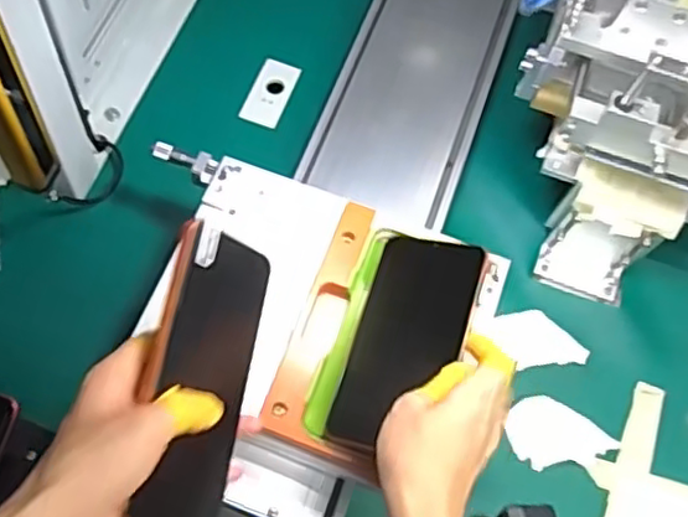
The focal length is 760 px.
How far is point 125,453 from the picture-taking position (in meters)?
0.351

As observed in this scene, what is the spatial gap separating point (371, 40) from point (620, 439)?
40.9 cm

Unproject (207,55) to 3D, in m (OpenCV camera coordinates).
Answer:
(-0.139, -0.206, 0.761)

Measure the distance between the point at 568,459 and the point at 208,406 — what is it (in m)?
0.363

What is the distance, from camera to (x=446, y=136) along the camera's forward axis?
662mm

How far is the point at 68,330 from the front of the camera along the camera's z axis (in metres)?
0.598

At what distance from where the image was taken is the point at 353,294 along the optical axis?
21.47 inches

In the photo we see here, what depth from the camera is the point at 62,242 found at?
2.163 ft

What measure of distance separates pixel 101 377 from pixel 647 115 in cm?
40.1

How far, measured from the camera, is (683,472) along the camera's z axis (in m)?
0.657

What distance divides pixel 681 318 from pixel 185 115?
19.48 inches

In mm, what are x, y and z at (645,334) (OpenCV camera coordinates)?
(263, 67, 692)

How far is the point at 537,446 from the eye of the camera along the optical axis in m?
0.640

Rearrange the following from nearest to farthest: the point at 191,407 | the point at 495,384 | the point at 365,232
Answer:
the point at 191,407
the point at 495,384
the point at 365,232

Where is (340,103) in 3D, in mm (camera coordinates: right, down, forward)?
(-4, -136, 671)

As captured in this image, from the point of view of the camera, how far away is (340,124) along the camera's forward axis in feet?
2.154

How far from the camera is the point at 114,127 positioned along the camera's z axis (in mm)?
720

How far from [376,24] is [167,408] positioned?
18.16 inches

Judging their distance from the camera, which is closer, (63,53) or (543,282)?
(63,53)

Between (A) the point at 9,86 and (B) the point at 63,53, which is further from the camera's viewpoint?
(B) the point at 63,53

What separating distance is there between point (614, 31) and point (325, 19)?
0.323 metres

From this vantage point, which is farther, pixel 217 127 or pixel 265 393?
pixel 217 127

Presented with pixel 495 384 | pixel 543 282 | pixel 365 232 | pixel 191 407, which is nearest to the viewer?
pixel 191 407
